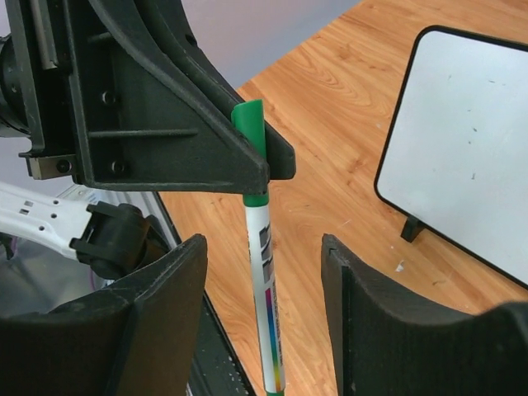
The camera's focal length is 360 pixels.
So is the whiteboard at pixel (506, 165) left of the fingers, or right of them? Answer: Looks like right.
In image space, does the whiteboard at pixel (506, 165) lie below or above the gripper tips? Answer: In the shot, the whiteboard at pixel (506, 165) is above the gripper tips.
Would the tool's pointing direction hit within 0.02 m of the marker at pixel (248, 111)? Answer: no
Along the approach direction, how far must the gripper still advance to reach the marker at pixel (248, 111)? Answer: 2.9 cm or so.
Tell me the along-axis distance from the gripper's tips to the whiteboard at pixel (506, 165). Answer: 15.7 cm or so.
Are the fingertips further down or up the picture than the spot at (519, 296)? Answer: In the picture, the fingertips appear further up.
